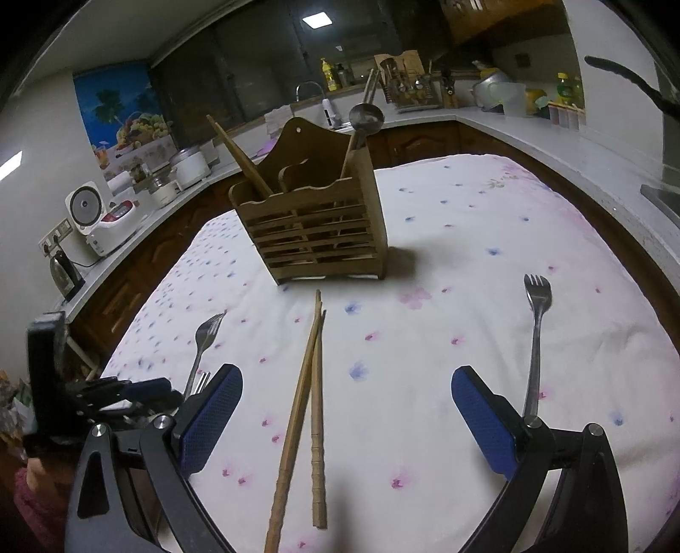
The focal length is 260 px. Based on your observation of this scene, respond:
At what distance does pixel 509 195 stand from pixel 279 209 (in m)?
0.353

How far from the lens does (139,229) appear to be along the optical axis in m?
1.047

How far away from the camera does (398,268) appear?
11.48 inches

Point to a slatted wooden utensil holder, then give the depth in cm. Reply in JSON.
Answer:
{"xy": [314, 229], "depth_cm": 26.5}

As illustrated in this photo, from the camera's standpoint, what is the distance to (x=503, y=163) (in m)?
0.430

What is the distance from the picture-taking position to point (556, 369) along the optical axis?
0.147 metres

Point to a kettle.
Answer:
(64, 272)

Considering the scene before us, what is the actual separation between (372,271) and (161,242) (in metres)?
1.219

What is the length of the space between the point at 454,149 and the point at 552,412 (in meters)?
1.281

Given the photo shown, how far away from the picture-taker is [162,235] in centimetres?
104.5

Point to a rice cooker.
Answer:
[100, 217]

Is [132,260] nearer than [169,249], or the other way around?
[132,260]

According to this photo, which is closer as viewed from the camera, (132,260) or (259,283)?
(259,283)

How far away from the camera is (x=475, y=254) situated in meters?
0.271

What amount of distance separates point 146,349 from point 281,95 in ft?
6.555

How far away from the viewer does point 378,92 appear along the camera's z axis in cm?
132.3

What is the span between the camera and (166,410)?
7.31 inches

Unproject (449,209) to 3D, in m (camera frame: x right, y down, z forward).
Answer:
(0.155, -0.123, 0.357)

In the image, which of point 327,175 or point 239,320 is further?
point 239,320

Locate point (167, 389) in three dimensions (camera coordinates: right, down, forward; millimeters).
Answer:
(-175, 95, 201)
